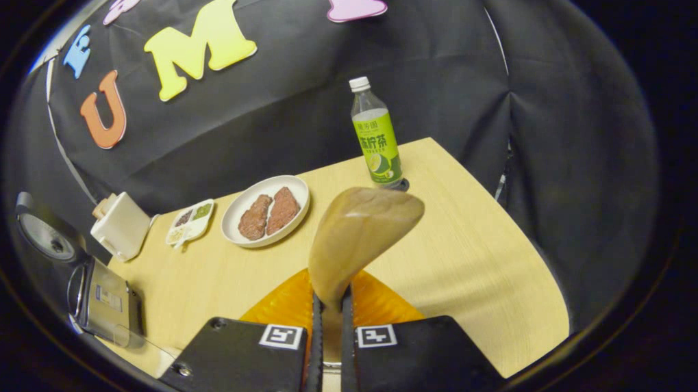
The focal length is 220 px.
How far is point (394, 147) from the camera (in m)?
0.34
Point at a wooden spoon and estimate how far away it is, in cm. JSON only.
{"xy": [355, 237], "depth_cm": 7.8}
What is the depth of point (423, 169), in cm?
38.8
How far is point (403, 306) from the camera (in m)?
0.09
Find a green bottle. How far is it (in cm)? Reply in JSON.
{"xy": [375, 135], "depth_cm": 31.6}
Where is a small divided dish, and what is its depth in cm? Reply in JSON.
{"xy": [190, 223], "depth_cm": 47.8}
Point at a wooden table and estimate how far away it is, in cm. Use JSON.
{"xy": [458, 258], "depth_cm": 22.3}
